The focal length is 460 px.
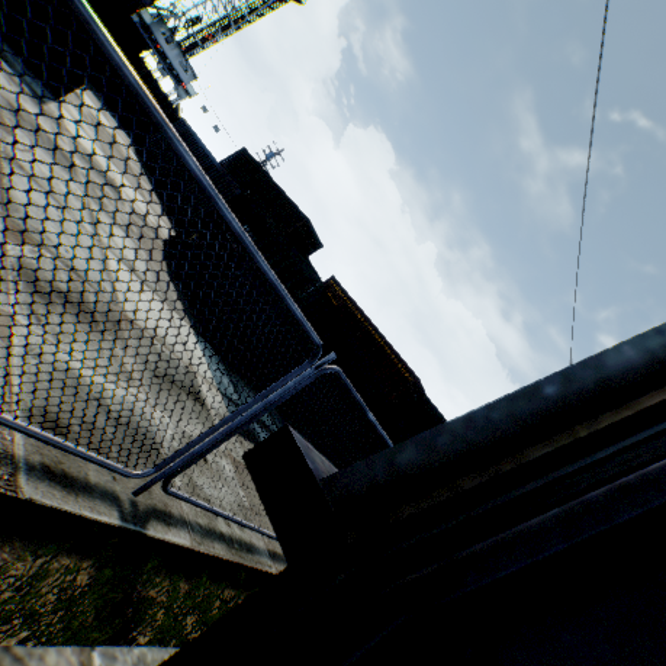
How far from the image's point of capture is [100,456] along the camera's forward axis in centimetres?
445

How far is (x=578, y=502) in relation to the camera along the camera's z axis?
0.89m

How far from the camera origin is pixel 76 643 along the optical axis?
305 centimetres

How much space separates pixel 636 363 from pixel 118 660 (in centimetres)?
277

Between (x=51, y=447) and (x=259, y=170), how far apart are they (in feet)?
111

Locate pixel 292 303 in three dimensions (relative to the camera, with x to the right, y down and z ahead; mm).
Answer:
(-307, -252, 3870)

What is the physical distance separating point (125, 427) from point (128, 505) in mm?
1067

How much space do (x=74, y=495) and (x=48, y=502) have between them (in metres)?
0.29

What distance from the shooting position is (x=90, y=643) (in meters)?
3.25

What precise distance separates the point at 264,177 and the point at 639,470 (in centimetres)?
3577

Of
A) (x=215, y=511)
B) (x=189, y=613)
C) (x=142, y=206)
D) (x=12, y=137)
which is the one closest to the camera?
(x=189, y=613)

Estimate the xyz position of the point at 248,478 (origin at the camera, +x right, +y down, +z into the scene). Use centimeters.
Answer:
(-129, 230, 776)

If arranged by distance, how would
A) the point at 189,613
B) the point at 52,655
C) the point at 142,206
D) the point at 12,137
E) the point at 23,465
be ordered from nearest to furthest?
the point at 52,655
the point at 23,465
the point at 189,613
the point at 12,137
the point at 142,206

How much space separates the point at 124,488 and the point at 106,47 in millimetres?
3597

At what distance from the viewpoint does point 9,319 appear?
4.53 meters

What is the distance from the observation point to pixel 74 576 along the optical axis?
349 cm

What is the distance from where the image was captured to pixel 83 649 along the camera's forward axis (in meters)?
2.33

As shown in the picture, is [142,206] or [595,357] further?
[142,206]

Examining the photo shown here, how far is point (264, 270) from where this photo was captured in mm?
3518

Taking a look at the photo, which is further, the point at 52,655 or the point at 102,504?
the point at 102,504

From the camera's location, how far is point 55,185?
8.42 metres

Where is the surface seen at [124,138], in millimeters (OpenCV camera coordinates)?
(-9883, -9458, 23144)
